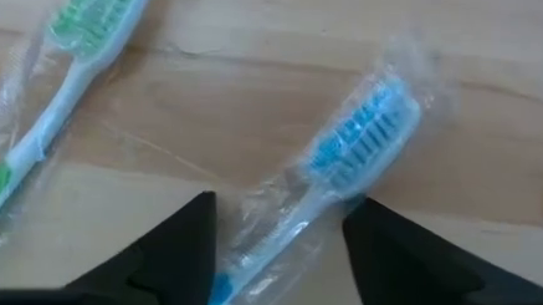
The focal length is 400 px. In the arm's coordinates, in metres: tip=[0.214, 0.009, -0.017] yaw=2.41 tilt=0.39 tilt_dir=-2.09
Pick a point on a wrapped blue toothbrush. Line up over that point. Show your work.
Wrapped blue toothbrush: at (348, 157)
Going straight down, the gripper lands at: (281, 209)
Gap right in the picture ≈ 0.016 m
Gap up in the picture ≈ 0.013 m
Picture right, in the arm's axes = (cos(yaw), sin(yaw)) = (cos(2.41), sin(2.41)) = (-0.744, 0.668)
Picture up, in the arm's axes = (-sin(yaw), cos(yaw)) = (-0.668, -0.744)
Move = gap right * picture right + gap up * picture up = 0.016 * (-0.744, 0.668) + 0.013 * (-0.668, -0.744) = (-0.021, 0.001) m
New position = tip + move = (0.214, 0.009) + (-0.021, 0.001) = (0.193, 0.010) m
Distance to move = sqrt((-0.021)^2 + 0.001^2) = 0.021 m
Lined up before the move (within 0.02 m)? 0.021 >= 0.02, so no
